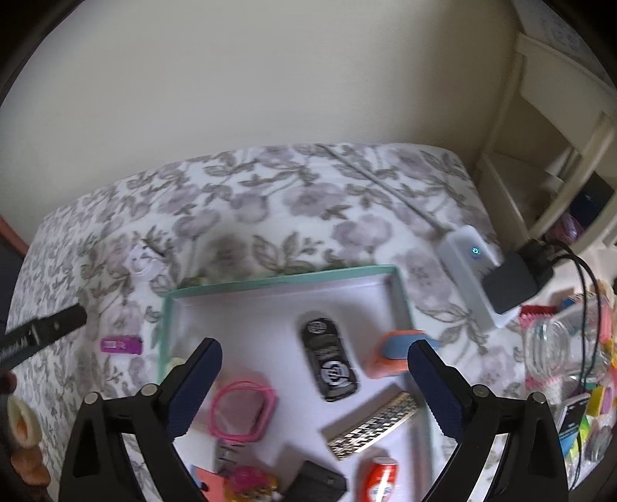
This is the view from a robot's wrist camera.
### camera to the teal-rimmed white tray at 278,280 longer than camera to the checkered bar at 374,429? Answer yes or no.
yes

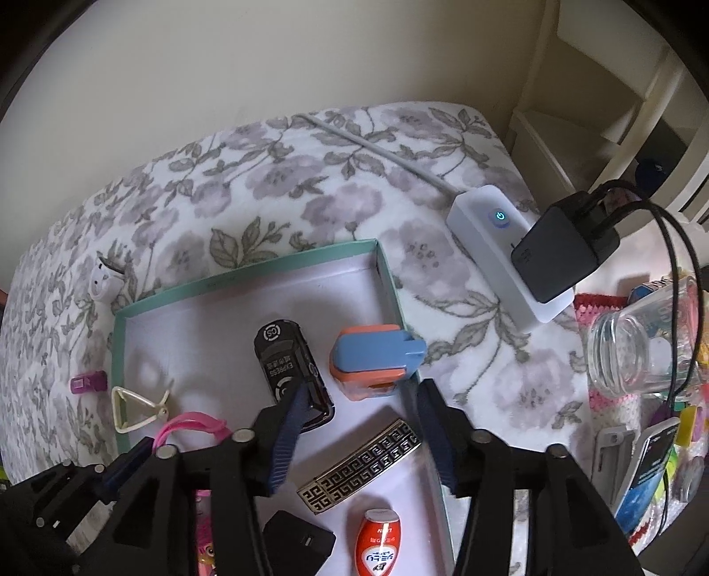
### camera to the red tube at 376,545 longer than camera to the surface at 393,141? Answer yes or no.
no

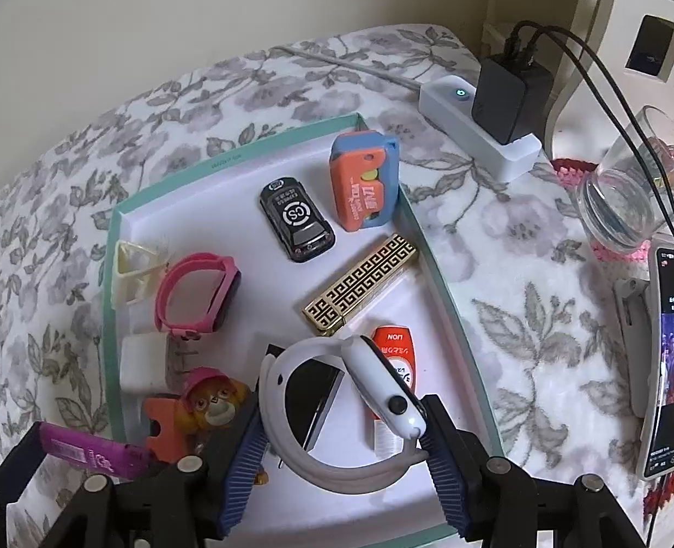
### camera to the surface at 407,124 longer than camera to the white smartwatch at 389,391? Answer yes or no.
yes

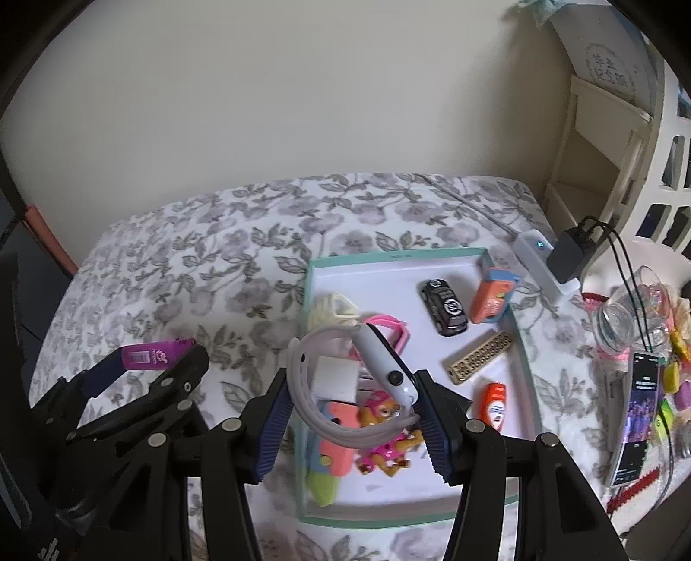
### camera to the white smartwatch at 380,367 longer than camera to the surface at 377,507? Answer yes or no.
no

